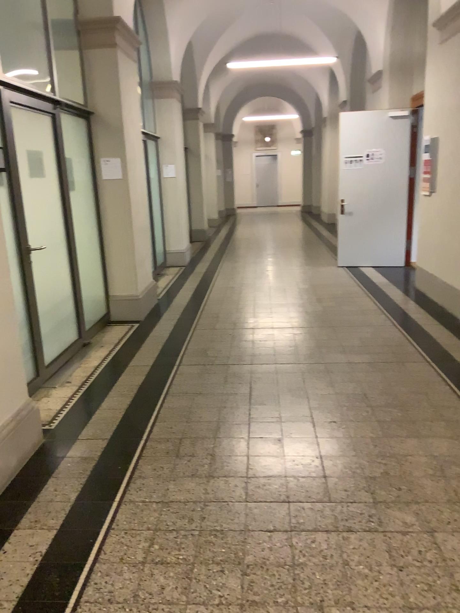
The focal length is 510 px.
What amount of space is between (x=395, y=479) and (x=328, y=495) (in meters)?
0.37

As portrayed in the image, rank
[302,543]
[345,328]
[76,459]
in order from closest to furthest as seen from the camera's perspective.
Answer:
[302,543] < [76,459] < [345,328]

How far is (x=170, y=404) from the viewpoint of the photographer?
137 inches

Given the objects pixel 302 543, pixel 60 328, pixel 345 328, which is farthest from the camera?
pixel 345 328

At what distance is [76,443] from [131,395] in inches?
27.7

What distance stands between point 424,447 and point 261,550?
1206 mm

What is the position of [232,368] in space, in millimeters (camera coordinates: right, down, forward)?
(27, 553, 4070)

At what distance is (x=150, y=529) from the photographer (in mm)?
2250

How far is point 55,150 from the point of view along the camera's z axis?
4227 millimetres

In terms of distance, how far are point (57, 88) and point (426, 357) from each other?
3.84 m

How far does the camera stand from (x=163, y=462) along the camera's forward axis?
2787mm

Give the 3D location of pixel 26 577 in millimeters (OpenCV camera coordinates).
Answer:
(-797, 1091, 1997)

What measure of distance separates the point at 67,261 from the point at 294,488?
9.67 feet

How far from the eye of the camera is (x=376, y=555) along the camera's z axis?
2.05m

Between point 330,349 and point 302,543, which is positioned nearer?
point 302,543

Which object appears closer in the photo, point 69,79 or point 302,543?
point 302,543

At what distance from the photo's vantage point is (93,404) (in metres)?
3.51

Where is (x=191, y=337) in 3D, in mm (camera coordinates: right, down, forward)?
(-357, 363, 4859)

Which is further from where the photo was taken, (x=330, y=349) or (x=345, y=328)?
(x=345, y=328)

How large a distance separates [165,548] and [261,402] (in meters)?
1.46

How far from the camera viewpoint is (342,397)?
3.48 meters

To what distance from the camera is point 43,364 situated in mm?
3939

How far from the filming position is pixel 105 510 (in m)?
2.38
